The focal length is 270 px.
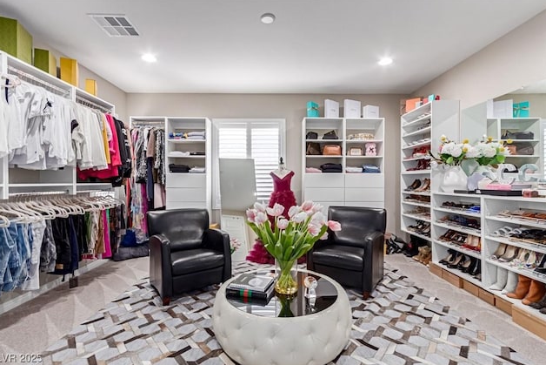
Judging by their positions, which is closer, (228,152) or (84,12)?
(84,12)

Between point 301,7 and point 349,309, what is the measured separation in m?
2.51

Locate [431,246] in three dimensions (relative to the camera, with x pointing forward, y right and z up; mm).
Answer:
(3813, 2215, -898)

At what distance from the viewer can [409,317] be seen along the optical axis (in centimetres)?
237

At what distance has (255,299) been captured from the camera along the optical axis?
1906 mm

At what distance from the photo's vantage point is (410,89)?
4.70m

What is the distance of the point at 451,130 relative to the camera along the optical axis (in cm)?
365

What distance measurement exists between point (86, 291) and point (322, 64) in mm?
3916

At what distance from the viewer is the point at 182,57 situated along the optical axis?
3444 mm

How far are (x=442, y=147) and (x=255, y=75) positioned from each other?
106 inches

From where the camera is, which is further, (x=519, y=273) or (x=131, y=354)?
(x=519, y=273)

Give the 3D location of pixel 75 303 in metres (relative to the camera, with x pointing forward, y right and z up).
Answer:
(2.66, -1.94, -1.19)

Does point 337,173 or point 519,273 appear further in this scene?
point 337,173

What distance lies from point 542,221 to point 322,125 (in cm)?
317

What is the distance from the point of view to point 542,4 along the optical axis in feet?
7.99

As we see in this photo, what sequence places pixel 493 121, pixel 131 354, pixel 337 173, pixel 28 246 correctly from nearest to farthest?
1. pixel 131 354
2. pixel 28 246
3. pixel 493 121
4. pixel 337 173

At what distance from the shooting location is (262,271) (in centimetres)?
244

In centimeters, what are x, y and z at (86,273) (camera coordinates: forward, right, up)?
(349, -240, -116)

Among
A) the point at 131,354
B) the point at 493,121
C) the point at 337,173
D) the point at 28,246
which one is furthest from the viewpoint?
the point at 337,173

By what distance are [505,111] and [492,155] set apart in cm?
49

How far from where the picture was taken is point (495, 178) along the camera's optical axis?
9.84ft

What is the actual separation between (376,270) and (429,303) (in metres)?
0.55

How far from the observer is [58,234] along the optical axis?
2.70 meters
